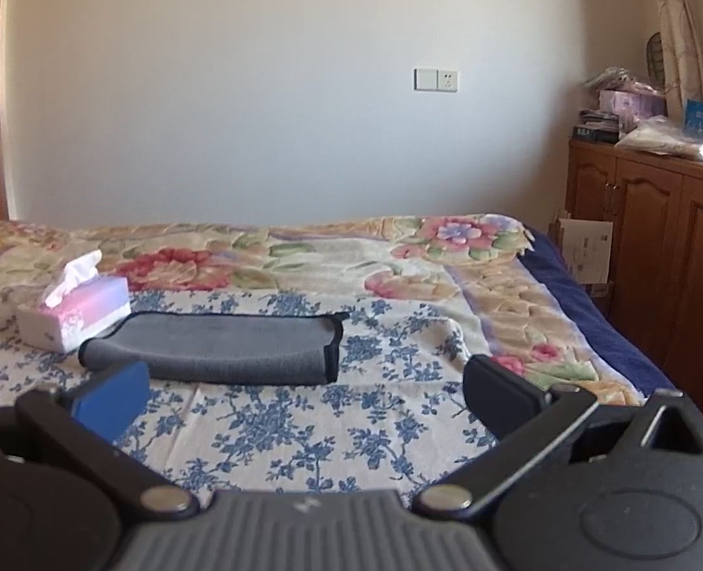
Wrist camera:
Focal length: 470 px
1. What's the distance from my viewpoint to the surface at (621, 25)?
I'd say 145.8 cm.
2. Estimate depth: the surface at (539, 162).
About 165.9 cm from the camera.
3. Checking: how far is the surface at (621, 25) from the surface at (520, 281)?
I'd say 145.4 cm.
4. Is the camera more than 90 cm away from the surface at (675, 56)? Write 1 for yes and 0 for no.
1
